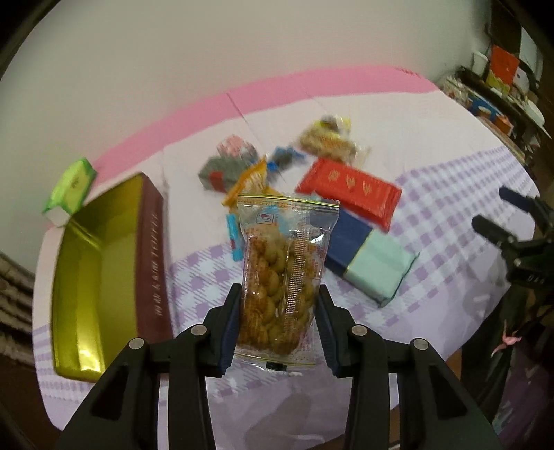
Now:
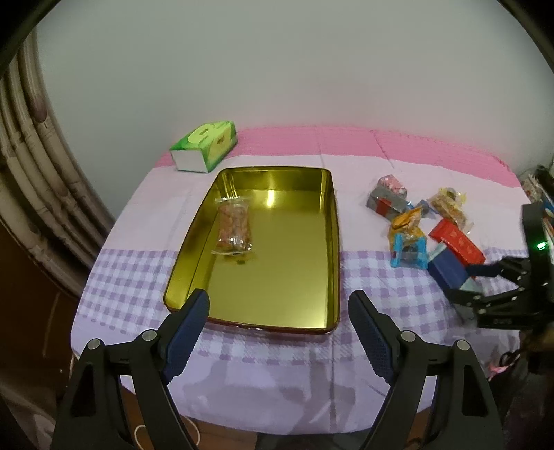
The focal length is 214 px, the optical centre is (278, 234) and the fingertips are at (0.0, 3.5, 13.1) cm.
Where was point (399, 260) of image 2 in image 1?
[241, 248]
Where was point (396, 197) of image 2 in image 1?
[233, 162]
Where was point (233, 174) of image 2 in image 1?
[77, 219]
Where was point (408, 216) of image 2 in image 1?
[241, 183]
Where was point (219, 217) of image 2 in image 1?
[78, 268]
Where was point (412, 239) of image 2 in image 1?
[254, 212]
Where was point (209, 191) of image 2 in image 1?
[61, 248]
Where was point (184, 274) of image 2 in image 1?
[63, 339]
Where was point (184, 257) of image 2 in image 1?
[59, 323]
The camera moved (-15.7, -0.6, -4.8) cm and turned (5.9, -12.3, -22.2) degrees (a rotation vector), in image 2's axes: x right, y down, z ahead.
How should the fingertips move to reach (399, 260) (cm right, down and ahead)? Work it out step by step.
Match in image 1: (241, 248)
Lens distortion: too large to triangulate
Estimated depth ≈ 24.3 cm
Right of the camera ≈ 15.6 cm
Down from the camera ≈ 3.3 cm
Offset = (right, down, depth) - fingertips = (15.6, 3.3, 24.3) - (0.0, 3.5, 13.1) = (15.6, -0.2, 11.2) cm
If I closed now, would that point be between the fingertips? no
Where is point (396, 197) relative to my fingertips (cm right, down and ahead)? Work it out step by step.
Match in image 1: (233, 162)
Lens distortion: too large to triangulate
Estimated depth ≈ 29.4 cm
Right of the camera ≈ 18.6 cm
Down from the camera ≈ -5.8 cm
Offset = (right, down, depth) - fingertips = (18.6, -5.8, 29.4) - (0.0, 3.5, 13.1) = (18.6, -9.3, 16.3) cm
If I closed now, would that point be between the fingertips? no
